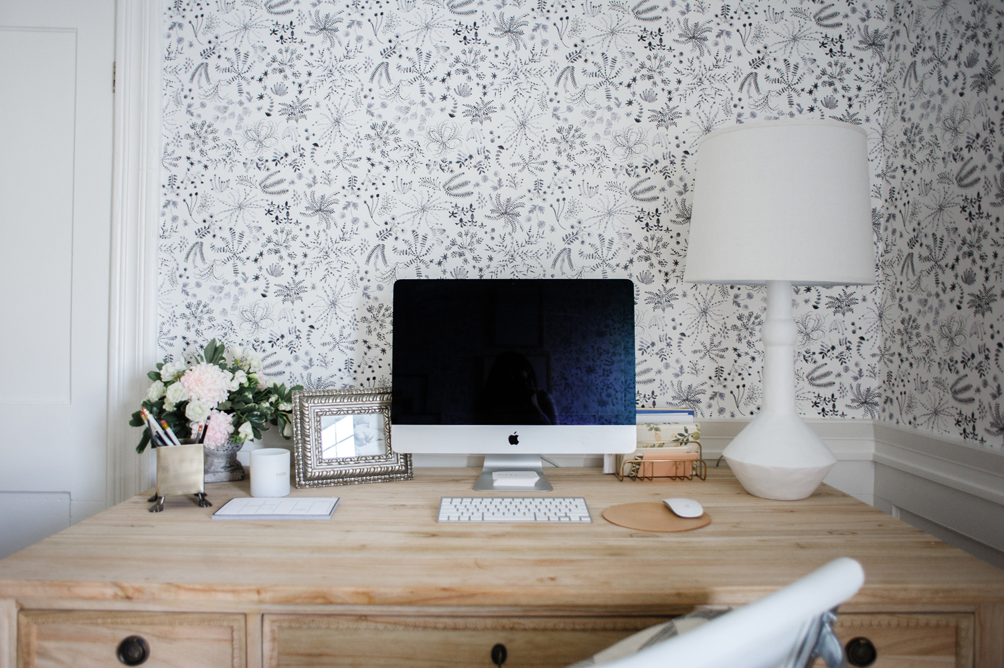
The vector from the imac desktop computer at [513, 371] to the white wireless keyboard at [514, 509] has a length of 1.0ft.
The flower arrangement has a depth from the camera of 4.5ft.
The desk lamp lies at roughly 4.1ft from the camera.
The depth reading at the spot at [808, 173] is 4.0ft.
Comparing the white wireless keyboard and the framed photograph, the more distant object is the framed photograph.
